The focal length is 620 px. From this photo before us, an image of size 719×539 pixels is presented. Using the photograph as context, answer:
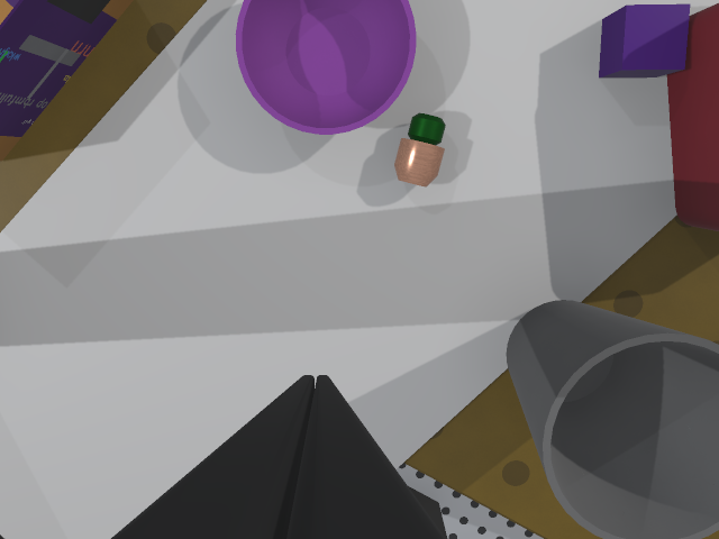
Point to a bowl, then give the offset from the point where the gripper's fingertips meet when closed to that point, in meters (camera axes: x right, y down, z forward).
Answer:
(326,60), offset (-0.006, -0.139, 0.158)

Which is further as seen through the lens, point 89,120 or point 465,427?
point 465,427

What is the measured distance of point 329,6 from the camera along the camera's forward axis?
31.5 cm

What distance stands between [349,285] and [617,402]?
6.01 inches

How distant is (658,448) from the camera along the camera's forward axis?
290 mm

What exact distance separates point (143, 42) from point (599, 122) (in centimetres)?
24.2

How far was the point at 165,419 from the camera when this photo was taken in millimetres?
357

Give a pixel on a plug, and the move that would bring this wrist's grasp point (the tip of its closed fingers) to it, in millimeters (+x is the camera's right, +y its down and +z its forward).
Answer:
(420, 151), offset (41, -90, 147)

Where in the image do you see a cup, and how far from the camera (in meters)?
[640,421], 0.309 meters

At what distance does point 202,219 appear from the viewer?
337 millimetres

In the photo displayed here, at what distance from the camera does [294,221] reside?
1.109ft

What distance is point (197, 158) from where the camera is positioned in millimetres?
332

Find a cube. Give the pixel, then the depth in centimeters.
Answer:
(644,40), 29.5 centimeters

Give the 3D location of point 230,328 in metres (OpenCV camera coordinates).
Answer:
(-0.072, 0.033, 0.348)

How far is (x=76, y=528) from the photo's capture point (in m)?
0.369

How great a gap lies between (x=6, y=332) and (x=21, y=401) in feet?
0.136

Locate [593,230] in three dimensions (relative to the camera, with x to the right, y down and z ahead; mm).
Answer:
(125, -21, 339)

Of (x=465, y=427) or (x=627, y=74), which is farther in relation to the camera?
(x=465, y=427)

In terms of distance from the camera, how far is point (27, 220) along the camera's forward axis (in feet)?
1.106

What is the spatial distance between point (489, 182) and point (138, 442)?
0.813 ft
